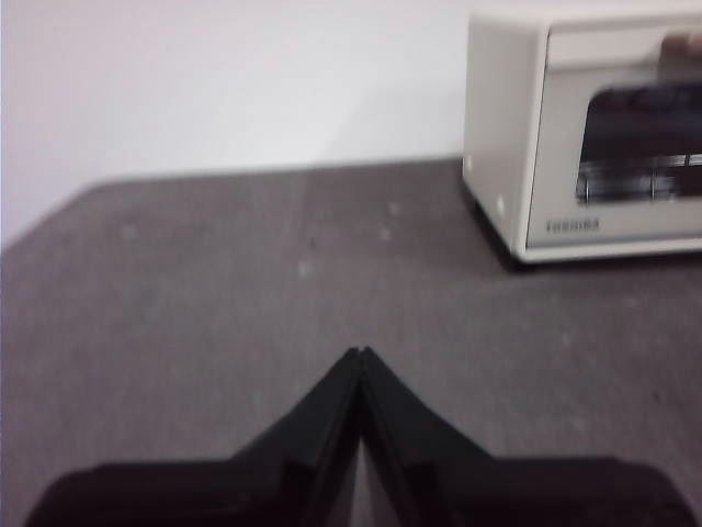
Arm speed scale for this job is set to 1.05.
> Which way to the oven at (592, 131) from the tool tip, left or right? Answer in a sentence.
Pretty sure it's right.
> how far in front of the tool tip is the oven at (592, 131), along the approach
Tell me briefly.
Still 25.6 cm.
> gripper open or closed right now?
It looks closed, with the fingertips meeting in the middle.
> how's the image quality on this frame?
dim and a bit blurry
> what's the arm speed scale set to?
1.05
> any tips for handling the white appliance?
don't lift it; only work the door, gently
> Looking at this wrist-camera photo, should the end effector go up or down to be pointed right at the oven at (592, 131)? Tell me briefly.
Up, in the image.
